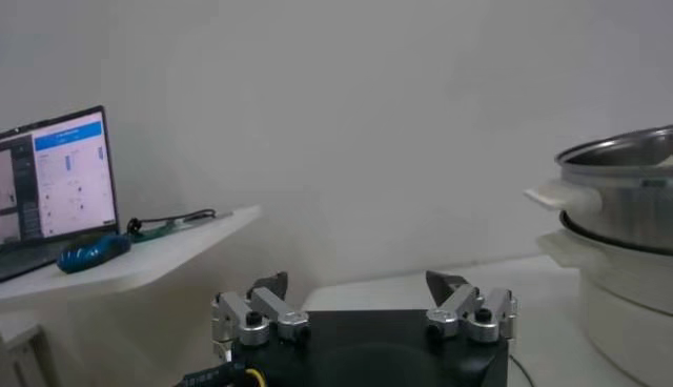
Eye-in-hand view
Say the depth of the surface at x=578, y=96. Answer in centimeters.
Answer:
Its depth is about 61.4 cm.
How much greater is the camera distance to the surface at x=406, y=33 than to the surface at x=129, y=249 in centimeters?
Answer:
That's about 16.4 cm.
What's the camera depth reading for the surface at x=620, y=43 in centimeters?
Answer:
About 58.7 cm.
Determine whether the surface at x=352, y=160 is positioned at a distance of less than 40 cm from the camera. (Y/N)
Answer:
N
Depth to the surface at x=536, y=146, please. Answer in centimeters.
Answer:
It's 64.3 cm away.
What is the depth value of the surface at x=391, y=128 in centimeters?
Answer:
It's about 68.9 cm away.
